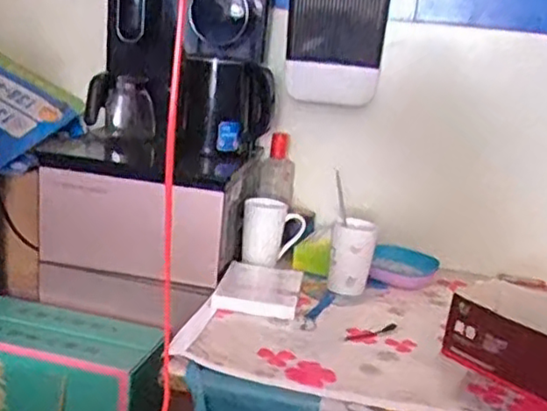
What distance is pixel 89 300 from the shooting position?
1.091 metres

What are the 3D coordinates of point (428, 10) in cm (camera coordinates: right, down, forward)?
(26.0, -32.8, 115.2)

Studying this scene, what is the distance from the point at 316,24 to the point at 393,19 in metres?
0.203

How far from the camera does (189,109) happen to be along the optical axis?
113.8cm

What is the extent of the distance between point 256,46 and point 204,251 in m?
0.381

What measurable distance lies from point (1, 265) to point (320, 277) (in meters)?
0.538

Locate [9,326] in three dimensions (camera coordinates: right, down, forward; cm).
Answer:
(-40.7, 18.6, 100.8)

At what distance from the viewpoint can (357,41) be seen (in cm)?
109.2

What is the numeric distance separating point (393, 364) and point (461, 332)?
10.4cm

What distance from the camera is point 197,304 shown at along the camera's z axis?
3.455ft

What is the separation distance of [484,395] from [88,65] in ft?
2.897

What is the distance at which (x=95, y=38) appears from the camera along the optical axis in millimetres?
1218

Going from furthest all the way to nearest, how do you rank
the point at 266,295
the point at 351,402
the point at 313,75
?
the point at 313,75, the point at 266,295, the point at 351,402

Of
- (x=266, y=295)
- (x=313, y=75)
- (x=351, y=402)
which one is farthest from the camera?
(x=313, y=75)

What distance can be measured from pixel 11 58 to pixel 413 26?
29.26 inches

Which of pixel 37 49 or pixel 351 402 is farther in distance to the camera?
pixel 37 49

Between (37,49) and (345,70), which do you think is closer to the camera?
(345,70)

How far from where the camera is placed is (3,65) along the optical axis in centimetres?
126.5

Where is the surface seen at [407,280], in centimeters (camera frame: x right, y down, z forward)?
(24.0, 13.6, 119.3)

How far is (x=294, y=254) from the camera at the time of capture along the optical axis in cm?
119.4

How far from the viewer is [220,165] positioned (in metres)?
1.153

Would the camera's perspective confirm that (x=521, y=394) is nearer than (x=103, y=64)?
Yes

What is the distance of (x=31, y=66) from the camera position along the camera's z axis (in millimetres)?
1267
